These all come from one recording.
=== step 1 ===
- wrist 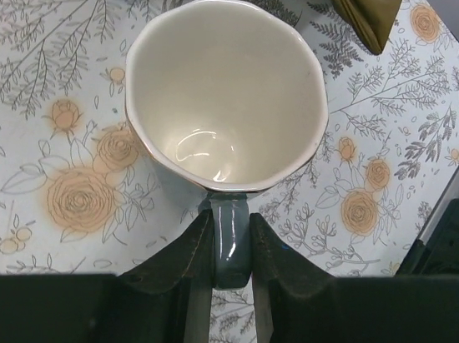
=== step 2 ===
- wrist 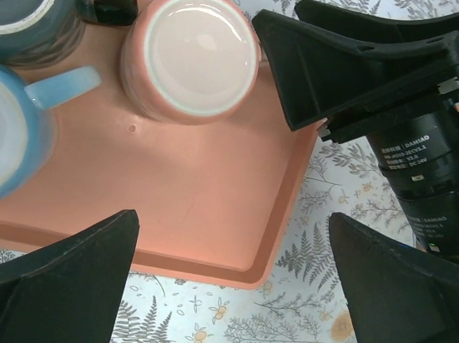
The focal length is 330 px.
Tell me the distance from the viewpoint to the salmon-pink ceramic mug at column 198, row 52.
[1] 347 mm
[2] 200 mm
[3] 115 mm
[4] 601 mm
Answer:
2
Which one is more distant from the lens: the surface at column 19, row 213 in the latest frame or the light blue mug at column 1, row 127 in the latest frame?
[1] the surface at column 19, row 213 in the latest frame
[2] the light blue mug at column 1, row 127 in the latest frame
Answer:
1
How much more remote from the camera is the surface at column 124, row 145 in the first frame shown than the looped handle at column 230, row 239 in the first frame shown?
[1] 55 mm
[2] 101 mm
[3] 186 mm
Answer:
2
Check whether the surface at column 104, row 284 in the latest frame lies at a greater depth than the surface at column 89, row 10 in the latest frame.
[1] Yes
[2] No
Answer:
2
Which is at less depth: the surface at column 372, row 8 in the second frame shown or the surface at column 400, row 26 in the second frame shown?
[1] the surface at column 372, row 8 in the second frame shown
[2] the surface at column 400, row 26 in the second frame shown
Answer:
2
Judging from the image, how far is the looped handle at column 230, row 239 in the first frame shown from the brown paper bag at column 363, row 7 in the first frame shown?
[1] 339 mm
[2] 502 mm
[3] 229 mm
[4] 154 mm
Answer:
4
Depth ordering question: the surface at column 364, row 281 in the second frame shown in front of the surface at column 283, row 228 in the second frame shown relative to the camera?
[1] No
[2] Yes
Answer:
2
